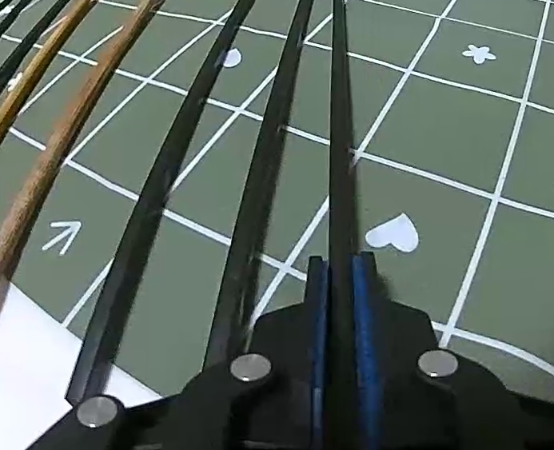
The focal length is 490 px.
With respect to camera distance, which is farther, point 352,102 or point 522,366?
point 352,102

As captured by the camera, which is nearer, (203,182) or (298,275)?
(298,275)

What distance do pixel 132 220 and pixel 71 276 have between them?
0.090 feet

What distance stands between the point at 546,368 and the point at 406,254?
0.169 feet

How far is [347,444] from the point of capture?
0.10 metres

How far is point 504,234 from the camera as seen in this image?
0.442ft

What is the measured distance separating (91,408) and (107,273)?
0.242 feet

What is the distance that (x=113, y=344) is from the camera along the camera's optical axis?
5.07 inches

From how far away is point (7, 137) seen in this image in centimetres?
18.9

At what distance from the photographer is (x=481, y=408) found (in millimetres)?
70

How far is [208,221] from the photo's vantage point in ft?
0.50

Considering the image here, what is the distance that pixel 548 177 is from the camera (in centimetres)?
14.5

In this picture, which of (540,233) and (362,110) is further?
(362,110)

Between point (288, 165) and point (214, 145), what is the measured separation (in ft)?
0.10

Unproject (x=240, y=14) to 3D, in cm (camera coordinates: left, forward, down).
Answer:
(1.9, 22.1, -10.0)

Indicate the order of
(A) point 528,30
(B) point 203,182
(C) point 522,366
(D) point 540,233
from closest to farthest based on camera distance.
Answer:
(C) point 522,366, (D) point 540,233, (B) point 203,182, (A) point 528,30

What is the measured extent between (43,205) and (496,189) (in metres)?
0.16

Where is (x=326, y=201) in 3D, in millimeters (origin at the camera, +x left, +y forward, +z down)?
(-15, 151, -7)

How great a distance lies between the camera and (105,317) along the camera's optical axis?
0.13 m

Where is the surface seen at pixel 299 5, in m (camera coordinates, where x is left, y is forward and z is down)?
(-0.009, 0.222, -0.106)

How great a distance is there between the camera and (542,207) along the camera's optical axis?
0.455 feet

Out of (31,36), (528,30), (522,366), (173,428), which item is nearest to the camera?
(173,428)

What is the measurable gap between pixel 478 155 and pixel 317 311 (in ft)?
0.29
